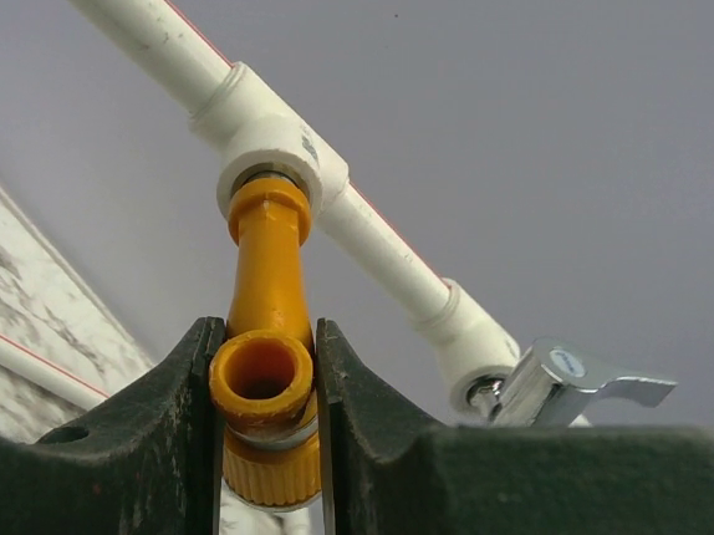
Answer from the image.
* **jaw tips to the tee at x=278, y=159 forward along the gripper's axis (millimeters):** 59
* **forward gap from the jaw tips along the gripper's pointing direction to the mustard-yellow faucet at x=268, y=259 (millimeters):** 13
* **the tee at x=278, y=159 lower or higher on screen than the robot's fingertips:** higher
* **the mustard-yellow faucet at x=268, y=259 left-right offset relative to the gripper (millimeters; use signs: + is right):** -1
